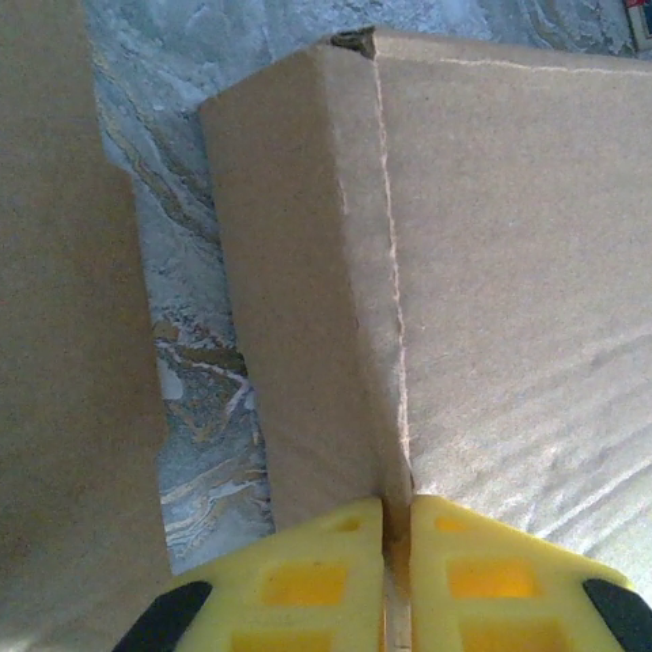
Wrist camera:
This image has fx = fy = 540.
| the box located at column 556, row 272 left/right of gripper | right |
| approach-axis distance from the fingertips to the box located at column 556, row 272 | 3.9 cm |
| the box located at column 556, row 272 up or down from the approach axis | up |
